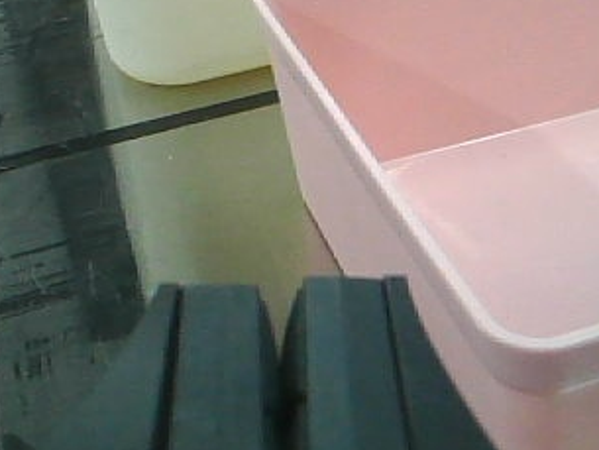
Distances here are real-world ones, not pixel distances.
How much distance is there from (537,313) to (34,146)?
28.2 cm

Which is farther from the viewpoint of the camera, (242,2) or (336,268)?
(242,2)

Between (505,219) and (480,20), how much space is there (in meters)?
0.09

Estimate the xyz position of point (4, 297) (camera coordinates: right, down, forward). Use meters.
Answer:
(-0.123, 0.030, 0.411)

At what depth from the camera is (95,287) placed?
410mm

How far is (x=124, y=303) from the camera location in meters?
0.40

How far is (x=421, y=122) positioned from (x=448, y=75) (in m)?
0.03

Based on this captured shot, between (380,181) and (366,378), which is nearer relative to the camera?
(366,378)

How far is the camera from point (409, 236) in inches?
10.18

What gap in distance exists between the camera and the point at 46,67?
0.59 m

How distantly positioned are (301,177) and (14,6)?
353 millimetres

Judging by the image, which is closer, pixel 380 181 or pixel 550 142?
pixel 380 181

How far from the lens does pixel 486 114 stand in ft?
1.50

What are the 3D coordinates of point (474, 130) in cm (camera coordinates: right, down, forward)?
(8.3, -4.5, 46.1)

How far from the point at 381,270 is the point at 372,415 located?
0.740 ft

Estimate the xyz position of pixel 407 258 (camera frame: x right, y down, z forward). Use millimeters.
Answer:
(30, 9, 272)

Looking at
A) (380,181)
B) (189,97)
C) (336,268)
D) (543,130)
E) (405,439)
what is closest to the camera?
(405,439)

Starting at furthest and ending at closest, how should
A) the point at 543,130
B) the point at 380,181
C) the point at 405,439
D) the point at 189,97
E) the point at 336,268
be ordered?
the point at 189,97 > the point at 543,130 > the point at 336,268 > the point at 380,181 > the point at 405,439

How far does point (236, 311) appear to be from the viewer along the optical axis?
0.346ft

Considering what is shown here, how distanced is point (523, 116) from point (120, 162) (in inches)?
7.90

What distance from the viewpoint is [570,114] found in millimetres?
471

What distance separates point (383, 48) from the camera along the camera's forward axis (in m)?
0.43

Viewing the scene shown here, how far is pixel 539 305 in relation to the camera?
36.4 cm
